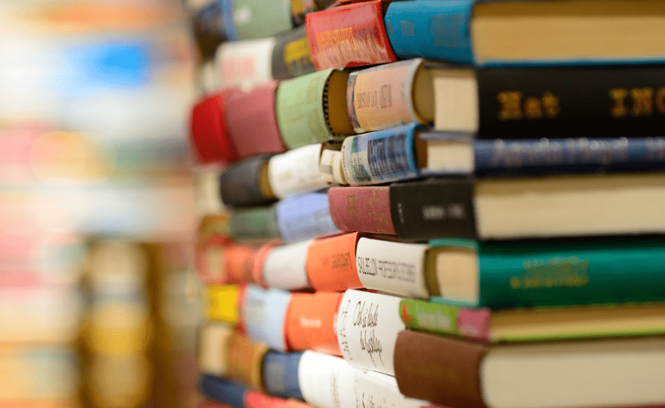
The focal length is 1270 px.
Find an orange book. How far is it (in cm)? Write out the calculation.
Pixel: (313, 322)
Opposite edges: (313, 349), (314, 293)
Span in the image = √((314 − 313)² + (349 − 293)²) = 56 px
Actual span ≈ 3.3 cm
Depth = focal length × actual span ÷ span in the image = 1270 × 3.3 ÷ 56 = 74.8 cm
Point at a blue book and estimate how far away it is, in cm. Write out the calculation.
Pixel: (304, 217)
Opposite edges: (277, 222), (330, 213)
Span in the image = √((330 − 277)² + (222 − 213)²) = 54 px
Actual span ≈ 3.2 cm
Depth = focal length × actual span ÷ span in the image = 1270 × 3.2 ÷ 54 = 75.3 cm
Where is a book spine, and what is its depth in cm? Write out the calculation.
Pixel: (446, 319)
Opposite edges: (400, 310), (489, 326)
Span in the image = √((489 − 400)² + (326 − 310)²) = 90 px
Actual span ≈ 4.4 cm
Depth = focal length × actual span ÷ span in the image = 1270 × 4.4 ÷ 90 = 62.1 cm
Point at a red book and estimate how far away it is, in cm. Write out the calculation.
Pixel: (254, 120)
Opposite edges: (250, 90), (258, 154)
Span in the image = √((258 − 250)² + (154 − 90)²) = 64 px
Actual span ≈ 4.2 cm
Depth = focal length × actual span ÷ span in the image = 1270 × 4.2 ÷ 64 = 83.3 cm
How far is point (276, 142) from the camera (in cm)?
80.7
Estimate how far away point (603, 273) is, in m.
0.606
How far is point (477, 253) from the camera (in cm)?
59.3
